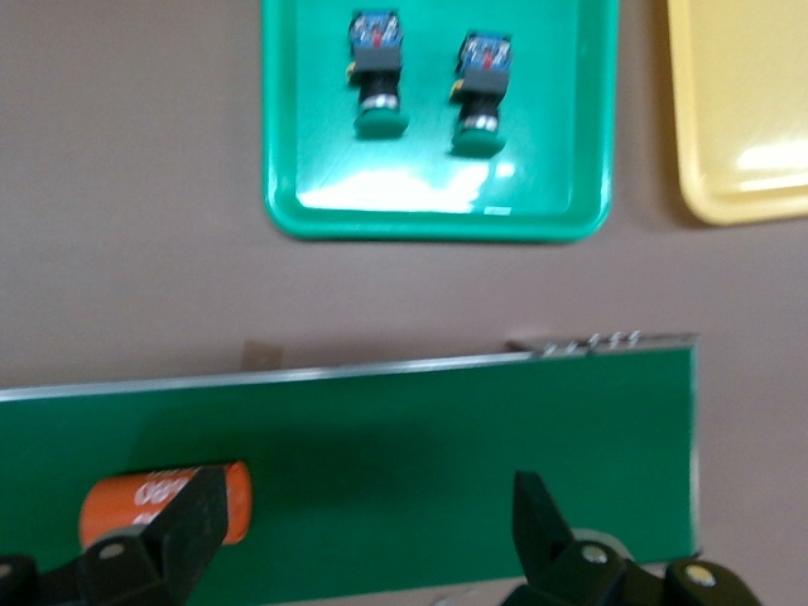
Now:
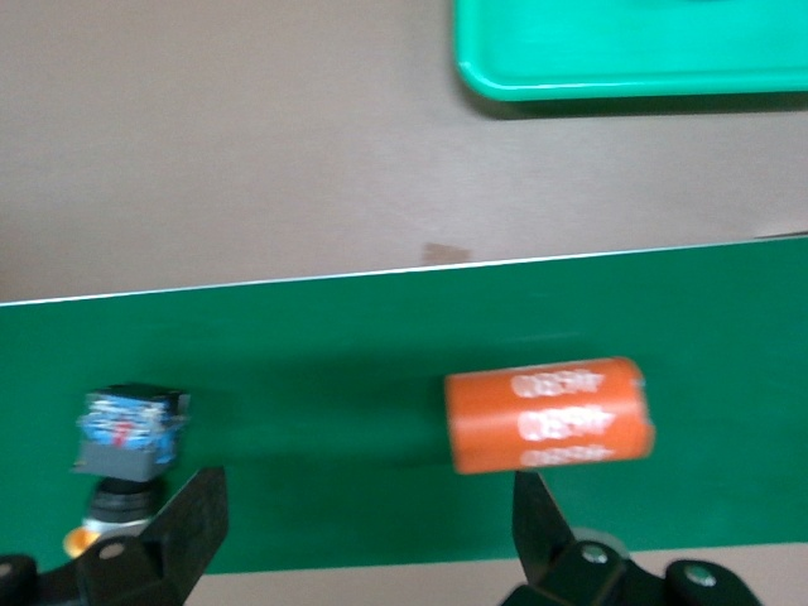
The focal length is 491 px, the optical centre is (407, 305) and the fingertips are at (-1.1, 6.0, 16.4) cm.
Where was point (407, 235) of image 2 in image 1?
[228, 334]
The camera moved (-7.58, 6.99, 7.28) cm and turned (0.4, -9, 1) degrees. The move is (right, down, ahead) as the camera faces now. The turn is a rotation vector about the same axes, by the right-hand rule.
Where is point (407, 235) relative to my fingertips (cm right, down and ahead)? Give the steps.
Same point in image 1: (228, 334)
Lens distortion: small
With the camera's turn undone = (228, 334) rotated by (-0.4, 9, -1) degrees = (312, 338)
Parallax in y = 338 − 235 = 103 px
Pixels from centre = 338 − 305 = 33 px
Depth = (focal length × move down − pixels from centre × move ahead) ÷ parallax = (491 × 6.99 − 33 × 7.28) ÷ 103 = (3432.09 − 240.24) ÷ 103 = 3191.85 ÷ 103 = 31.0 cm
Right of the camera = (x − centre x) × depth ÷ focal length = (407 − 407) × 31.0 ÷ 491 = 0.0 cm
Down from the camera = (y − centre y) × depth ÷ focal length = (235 − 305) × 31.0 ÷ 491 = -4.4 cm
From the fingertips = (right, down, depth) − fingertips = (0.0, -4.4, 31.0) − (-1.1, 6.0, 16.4) = (1.1, -10.4, 14.6) cm
Between the fingers? no
